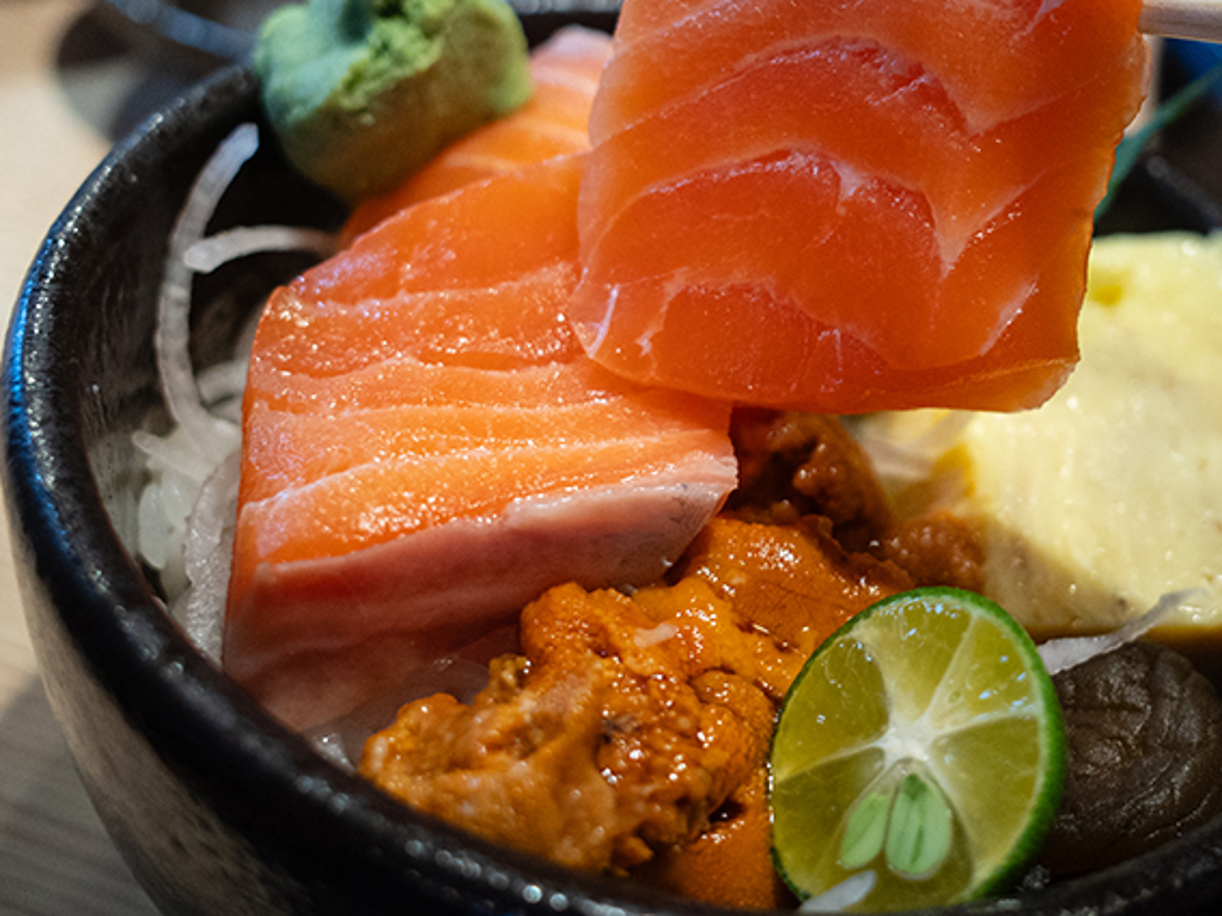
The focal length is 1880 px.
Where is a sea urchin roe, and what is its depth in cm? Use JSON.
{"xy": [641, 710], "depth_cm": 14.5}
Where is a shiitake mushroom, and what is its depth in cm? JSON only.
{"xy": [1136, 755], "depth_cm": 15.8}
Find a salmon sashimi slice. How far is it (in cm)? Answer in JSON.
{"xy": [861, 141], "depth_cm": 15.9}
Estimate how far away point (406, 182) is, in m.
0.182
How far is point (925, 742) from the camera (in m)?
0.148
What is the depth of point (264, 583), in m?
0.148
